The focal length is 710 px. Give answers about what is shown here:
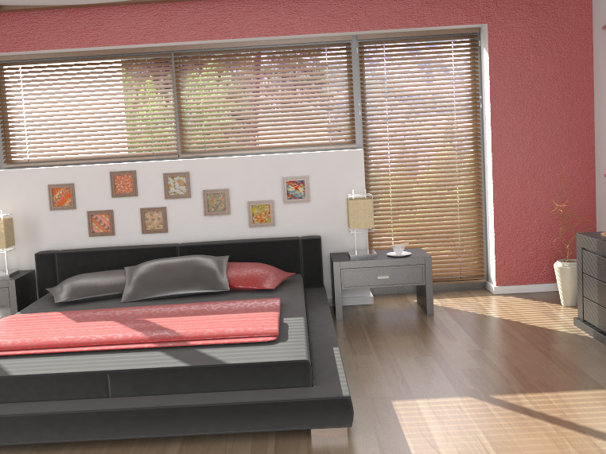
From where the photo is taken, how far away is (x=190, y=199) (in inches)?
213

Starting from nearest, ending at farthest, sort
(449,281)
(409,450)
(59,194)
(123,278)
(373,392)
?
(409,450), (373,392), (123,278), (59,194), (449,281)

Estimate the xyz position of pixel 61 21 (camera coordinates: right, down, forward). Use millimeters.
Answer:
(-1850, -1578, 5314)

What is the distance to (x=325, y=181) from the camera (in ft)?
17.7

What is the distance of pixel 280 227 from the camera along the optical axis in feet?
17.8

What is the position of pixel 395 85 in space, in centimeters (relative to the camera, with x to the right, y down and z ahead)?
(74, -113, 561)

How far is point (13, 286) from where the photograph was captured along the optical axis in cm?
501

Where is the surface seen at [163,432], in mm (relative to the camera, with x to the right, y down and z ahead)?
(-605, 892, 3070)

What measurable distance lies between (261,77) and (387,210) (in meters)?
1.47

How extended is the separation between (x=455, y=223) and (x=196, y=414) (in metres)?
3.27

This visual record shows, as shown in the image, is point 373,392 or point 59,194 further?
point 59,194

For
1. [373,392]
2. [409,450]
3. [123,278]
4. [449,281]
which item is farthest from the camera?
[449,281]

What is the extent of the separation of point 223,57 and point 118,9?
87 centimetres

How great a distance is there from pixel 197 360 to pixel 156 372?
0.65 feet

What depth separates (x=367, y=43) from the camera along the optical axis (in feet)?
18.2

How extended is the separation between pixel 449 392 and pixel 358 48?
9.95 feet

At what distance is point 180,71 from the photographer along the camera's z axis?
219 inches

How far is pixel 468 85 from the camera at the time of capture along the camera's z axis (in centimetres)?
562

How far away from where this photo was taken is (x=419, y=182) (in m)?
5.69

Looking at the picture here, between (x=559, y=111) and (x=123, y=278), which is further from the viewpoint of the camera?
(x=559, y=111)

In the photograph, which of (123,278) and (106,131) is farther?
(106,131)

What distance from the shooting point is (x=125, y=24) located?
5.33 meters

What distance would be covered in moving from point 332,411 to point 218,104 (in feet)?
10.5
